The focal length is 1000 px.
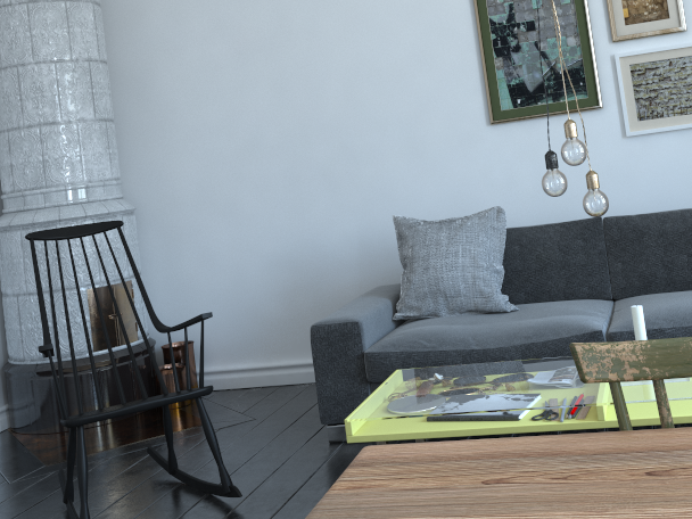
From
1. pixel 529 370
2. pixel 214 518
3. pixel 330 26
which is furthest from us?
pixel 529 370

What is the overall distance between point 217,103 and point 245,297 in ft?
3.47

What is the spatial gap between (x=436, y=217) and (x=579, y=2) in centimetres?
130

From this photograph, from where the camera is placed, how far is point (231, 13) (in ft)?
17.5

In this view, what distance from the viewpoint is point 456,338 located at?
406 centimetres

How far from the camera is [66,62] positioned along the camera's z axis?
5.06 m

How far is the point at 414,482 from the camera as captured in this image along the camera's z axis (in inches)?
48.6

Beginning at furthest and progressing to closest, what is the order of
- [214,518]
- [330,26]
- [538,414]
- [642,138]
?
1. [330,26]
2. [642,138]
3. [214,518]
4. [538,414]

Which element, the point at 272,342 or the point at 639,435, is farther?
the point at 272,342

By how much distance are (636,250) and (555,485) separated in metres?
3.50

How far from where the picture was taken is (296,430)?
4.50 m

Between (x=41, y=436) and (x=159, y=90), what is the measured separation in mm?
1867

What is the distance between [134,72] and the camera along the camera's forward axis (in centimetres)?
554

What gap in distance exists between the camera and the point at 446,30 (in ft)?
16.4

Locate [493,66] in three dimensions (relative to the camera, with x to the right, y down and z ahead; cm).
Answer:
(74, -96, 495)

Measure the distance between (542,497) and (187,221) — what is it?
180 inches

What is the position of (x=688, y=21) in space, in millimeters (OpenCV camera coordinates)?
(1646, -1134, 4659)

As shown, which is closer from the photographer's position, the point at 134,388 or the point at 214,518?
the point at 214,518

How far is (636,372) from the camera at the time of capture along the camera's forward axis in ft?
4.34

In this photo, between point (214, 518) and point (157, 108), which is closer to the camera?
point (214, 518)

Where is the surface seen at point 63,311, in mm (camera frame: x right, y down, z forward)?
(-1388, 244, 5078)

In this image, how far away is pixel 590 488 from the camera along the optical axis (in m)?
1.13

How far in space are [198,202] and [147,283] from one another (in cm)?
55
